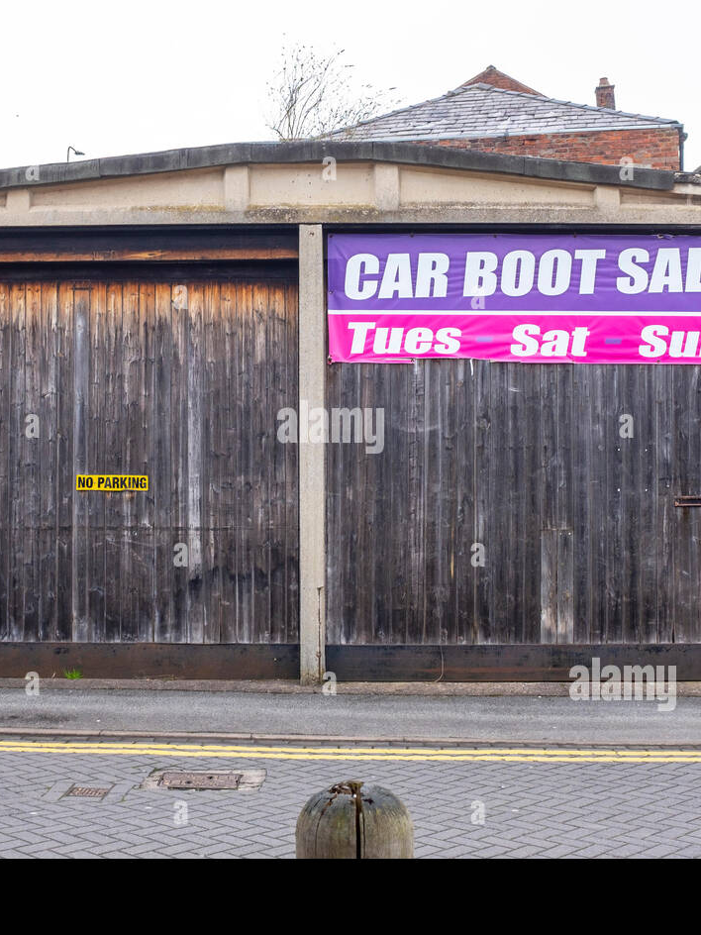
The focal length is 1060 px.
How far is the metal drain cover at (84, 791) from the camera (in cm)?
616.0
